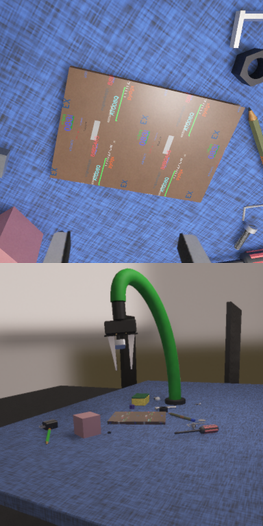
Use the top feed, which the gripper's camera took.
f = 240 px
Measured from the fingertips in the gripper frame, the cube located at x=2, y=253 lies 120 mm to the left, 140 mm down and 109 mm forward.
